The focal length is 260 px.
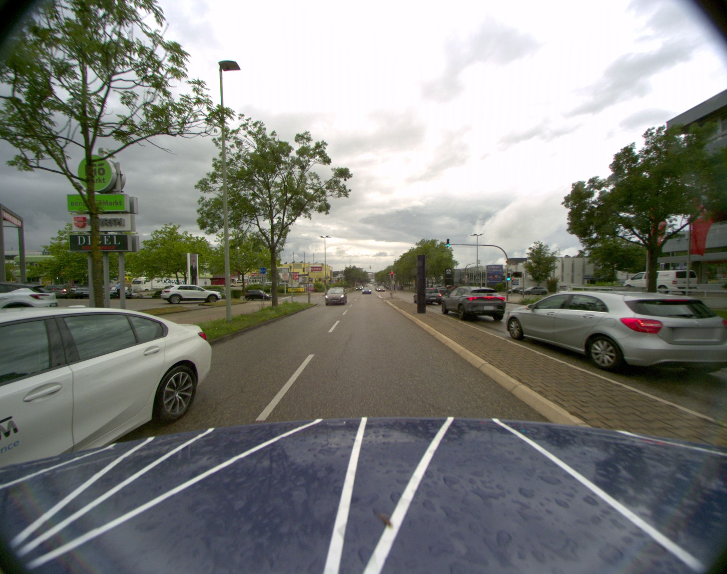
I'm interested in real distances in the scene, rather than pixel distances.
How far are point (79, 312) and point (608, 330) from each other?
22.6 metres

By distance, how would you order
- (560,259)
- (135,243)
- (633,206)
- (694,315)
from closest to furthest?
(694,315) → (633,206) → (135,243) → (560,259)

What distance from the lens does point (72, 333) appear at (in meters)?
2.32

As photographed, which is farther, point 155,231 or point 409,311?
point 155,231

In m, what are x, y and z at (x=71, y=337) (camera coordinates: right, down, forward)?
(-2.64, 0.43, 2.29)

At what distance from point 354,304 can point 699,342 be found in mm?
20978

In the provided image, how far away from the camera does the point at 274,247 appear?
1514 centimetres

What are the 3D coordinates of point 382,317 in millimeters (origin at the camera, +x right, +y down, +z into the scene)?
(924, 1476, 13403)

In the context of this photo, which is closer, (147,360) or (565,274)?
(147,360)

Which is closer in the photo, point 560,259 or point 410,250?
point 560,259

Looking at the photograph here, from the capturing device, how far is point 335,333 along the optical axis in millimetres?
9278

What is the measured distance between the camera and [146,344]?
3118mm

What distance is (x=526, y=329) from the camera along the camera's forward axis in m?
6.70

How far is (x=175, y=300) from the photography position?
785 inches

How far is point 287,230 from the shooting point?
60.7 ft

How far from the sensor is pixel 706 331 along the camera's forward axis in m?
3.89

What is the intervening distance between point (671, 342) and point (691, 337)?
0.26m

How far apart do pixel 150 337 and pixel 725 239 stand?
37.3 meters

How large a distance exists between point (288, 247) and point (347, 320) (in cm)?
764

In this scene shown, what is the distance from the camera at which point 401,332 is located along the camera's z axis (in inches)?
363

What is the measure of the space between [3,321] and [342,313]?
13838 mm

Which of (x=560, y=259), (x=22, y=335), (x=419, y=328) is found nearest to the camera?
(x=22, y=335)

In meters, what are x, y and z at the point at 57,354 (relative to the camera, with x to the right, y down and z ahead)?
(-2.58, 0.54, 2.14)
